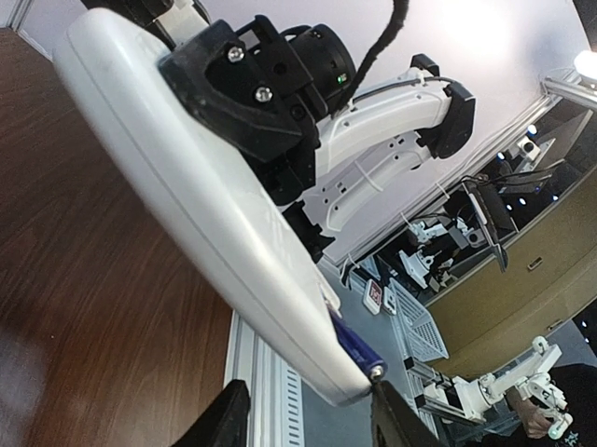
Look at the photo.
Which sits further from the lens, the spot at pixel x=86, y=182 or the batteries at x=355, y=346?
the spot at pixel x=86, y=182

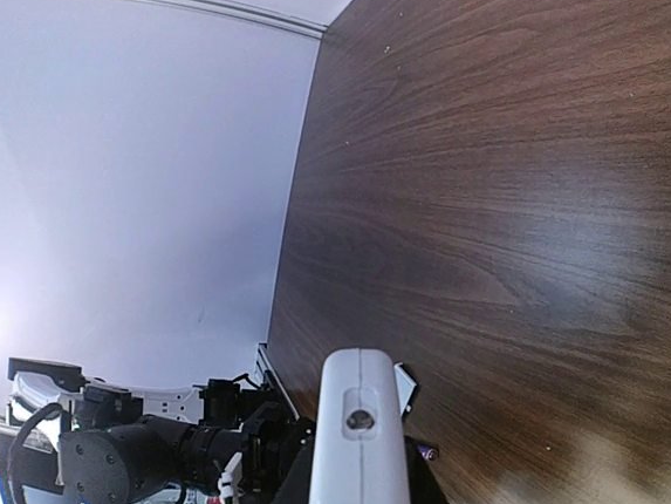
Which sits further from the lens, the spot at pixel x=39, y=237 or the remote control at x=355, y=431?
the spot at pixel x=39, y=237

